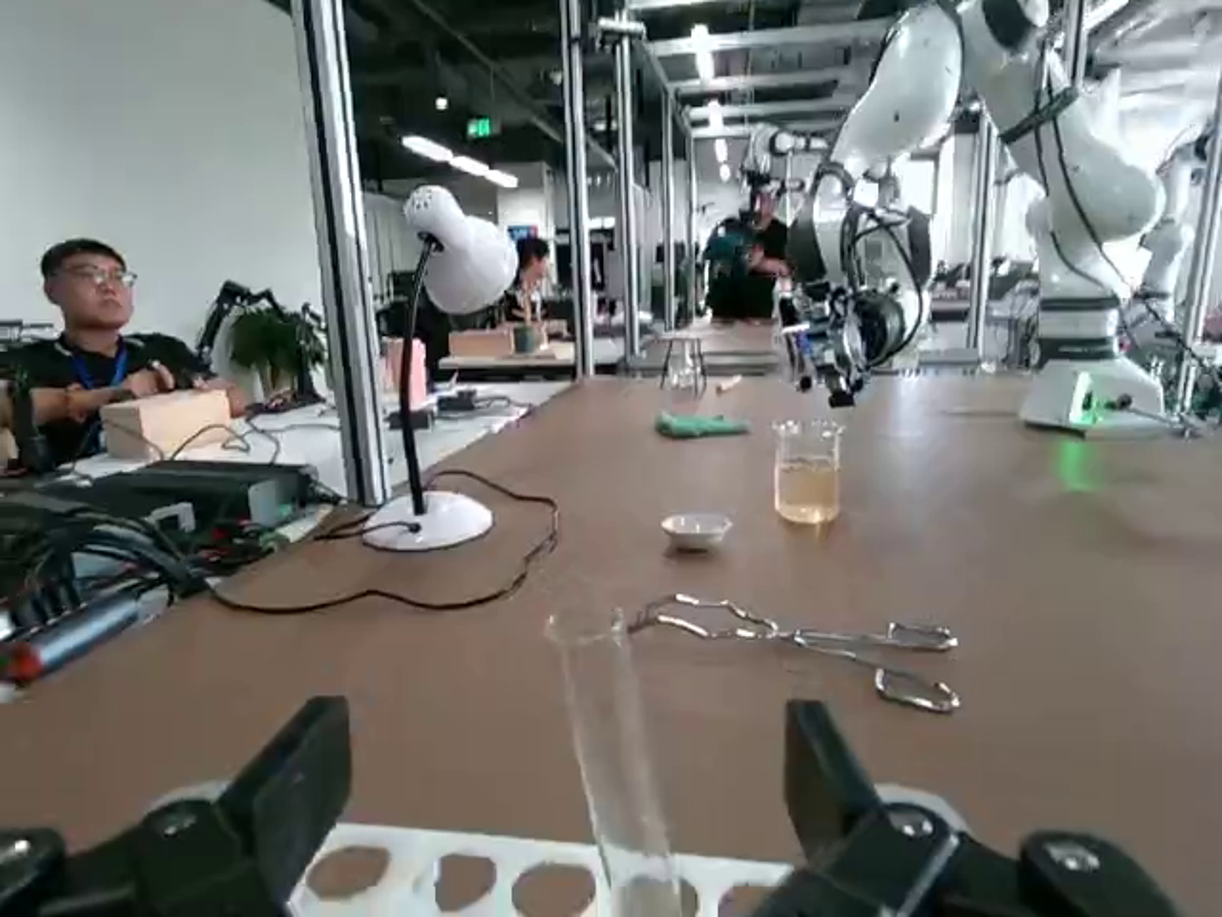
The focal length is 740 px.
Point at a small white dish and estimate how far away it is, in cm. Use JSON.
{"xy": [694, 530], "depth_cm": 71.9}
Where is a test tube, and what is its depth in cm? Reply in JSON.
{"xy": [592, 639], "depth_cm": 18.0}
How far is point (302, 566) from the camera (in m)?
0.722
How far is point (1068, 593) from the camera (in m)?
0.596
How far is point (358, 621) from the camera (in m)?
0.596
